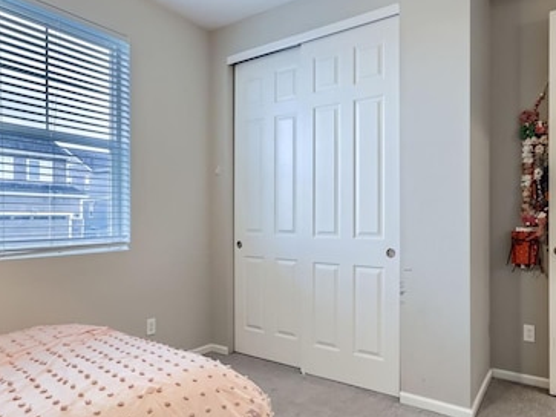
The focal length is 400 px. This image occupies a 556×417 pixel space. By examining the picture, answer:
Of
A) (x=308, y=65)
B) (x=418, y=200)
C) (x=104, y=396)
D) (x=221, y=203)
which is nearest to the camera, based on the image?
(x=104, y=396)

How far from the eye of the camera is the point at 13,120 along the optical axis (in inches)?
91.9

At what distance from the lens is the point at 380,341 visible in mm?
2466

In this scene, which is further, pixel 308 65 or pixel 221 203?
pixel 221 203

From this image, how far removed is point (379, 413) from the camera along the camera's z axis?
86.0 inches

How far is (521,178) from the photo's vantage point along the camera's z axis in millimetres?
2518

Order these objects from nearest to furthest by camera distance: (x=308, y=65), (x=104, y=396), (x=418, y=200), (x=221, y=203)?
(x=104, y=396) → (x=418, y=200) → (x=308, y=65) → (x=221, y=203)

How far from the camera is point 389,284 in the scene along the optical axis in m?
2.44

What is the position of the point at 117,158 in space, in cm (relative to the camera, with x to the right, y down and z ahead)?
(-107, -33, 282)

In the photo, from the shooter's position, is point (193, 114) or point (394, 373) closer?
point (394, 373)

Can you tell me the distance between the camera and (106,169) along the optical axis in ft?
9.09

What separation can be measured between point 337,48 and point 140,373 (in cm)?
229

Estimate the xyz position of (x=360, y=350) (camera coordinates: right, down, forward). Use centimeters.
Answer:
(56, 95, 256)

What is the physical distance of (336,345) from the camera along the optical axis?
2683mm

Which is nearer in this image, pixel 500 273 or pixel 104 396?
pixel 104 396

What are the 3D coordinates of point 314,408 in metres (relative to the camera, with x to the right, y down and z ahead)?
(0.23, 1.18, 2.28)

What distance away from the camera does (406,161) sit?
2337 millimetres

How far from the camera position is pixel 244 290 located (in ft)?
10.7

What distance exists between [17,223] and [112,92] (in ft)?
3.38

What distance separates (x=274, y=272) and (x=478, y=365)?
1.54 meters

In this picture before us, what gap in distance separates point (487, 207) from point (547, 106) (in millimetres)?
760

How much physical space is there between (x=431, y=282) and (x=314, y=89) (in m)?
1.55

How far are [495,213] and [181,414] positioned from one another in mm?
2342
